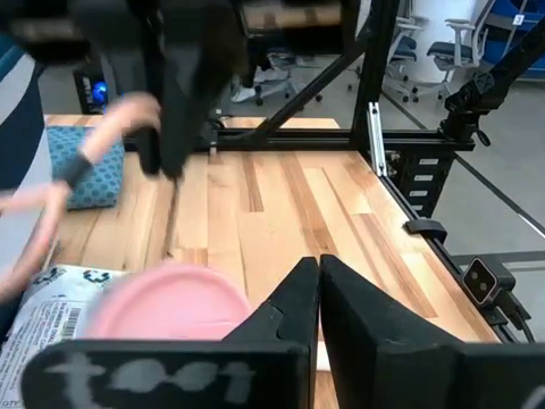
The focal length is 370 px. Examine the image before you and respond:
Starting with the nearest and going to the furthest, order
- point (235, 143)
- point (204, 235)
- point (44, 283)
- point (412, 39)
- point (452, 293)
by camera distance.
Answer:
1. point (44, 283)
2. point (452, 293)
3. point (204, 235)
4. point (235, 143)
5. point (412, 39)

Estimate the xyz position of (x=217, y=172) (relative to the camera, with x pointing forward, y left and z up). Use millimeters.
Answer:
(686, 101, 60)

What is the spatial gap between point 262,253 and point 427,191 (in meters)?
0.55

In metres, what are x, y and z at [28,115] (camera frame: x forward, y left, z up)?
(0.338, 0.219, 0.080)

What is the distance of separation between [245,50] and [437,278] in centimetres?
41.1

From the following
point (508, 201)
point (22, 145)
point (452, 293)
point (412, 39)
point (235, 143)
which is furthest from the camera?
point (412, 39)

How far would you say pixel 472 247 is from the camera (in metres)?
1.97

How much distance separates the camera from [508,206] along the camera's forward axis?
2.33m

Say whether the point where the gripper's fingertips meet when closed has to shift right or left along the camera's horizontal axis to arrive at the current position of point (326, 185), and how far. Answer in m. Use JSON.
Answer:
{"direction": "right", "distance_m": 0.084}

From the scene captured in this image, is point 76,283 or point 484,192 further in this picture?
point 484,192

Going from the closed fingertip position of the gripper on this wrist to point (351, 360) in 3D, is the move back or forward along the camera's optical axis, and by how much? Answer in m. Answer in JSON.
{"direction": "back", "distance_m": 0.038}

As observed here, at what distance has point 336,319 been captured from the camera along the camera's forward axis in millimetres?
80

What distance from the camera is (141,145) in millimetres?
178

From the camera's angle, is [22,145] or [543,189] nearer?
[22,145]

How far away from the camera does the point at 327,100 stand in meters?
3.82

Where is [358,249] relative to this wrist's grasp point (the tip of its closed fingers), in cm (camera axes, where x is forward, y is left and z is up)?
(41.2, -10.8, -4.4)

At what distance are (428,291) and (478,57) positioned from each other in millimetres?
3994

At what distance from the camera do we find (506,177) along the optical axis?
2.68 m

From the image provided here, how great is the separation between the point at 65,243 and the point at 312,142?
0.50 m

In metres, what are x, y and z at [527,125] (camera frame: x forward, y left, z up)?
(3.683, -2.649, 0.820)

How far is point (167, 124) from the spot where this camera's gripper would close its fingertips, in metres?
0.11

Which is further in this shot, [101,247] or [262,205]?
[262,205]

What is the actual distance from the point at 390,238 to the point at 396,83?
13.619 ft

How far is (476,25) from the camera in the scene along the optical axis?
3.49m

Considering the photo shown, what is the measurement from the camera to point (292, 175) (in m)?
0.69

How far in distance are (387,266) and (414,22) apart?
4152mm

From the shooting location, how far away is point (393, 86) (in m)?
4.20
